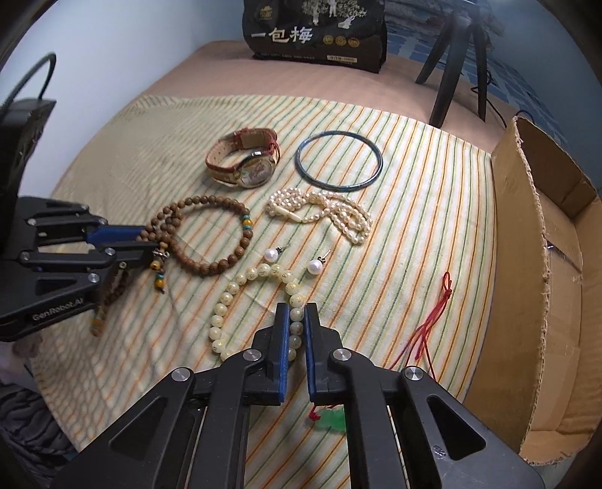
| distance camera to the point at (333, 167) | 0.169 m |
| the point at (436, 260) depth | 0.129 m |
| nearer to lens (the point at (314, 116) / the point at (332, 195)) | The point at (332, 195) |
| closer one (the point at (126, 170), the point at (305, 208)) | The point at (305, 208) |
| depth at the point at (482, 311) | 0.110 m |
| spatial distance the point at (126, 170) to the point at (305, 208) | 0.217 m |
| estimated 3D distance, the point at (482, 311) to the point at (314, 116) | 0.218 m |
